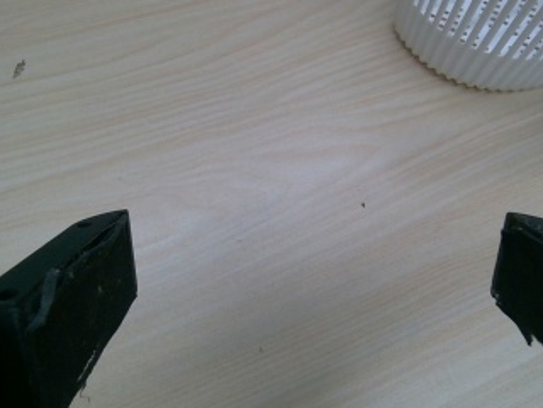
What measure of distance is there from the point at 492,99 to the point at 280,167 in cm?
15.1

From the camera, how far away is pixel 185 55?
25.3 cm

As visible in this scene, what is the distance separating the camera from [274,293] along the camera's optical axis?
7.14 inches

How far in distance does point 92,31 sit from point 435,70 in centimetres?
23.8

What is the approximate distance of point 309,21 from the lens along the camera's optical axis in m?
0.270

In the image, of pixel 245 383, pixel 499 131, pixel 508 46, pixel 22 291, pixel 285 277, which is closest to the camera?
pixel 22 291

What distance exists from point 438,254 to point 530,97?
13.8 cm

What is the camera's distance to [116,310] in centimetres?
8.3

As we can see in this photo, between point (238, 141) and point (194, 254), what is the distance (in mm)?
73

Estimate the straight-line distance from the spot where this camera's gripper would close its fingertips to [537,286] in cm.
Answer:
5.9

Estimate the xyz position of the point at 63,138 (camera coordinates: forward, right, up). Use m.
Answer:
(0.221, -0.124, 0.039)

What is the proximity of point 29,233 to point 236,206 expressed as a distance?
10.9 centimetres

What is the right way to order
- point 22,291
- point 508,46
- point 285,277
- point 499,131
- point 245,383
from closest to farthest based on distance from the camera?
1. point 22,291
2. point 245,383
3. point 285,277
4. point 508,46
5. point 499,131

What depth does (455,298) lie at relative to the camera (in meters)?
0.180

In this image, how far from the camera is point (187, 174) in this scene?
0.211 metres

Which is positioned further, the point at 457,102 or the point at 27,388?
the point at 457,102

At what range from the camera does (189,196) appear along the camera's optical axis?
20.5 centimetres

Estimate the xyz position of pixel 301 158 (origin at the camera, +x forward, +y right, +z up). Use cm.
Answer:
(21.6, 1.8, 2.6)

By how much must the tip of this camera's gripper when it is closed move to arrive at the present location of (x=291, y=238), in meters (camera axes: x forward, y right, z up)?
(0.081, -0.002, -0.011)

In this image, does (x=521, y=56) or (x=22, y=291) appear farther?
(x=521, y=56)

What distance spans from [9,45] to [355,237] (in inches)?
10.42

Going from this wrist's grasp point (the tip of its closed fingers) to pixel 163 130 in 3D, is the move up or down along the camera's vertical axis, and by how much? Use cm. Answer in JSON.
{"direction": "up", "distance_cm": 5.2}

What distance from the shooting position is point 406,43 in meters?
0.246

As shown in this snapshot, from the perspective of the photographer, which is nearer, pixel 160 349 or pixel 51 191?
pixel 160 349

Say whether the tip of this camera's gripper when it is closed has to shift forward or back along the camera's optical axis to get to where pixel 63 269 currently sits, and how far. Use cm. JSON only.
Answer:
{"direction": "back", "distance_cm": 4.7}

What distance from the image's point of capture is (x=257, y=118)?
9.02 inches

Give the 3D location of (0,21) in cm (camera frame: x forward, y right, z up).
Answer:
(26.5, -19.3, 13.0)
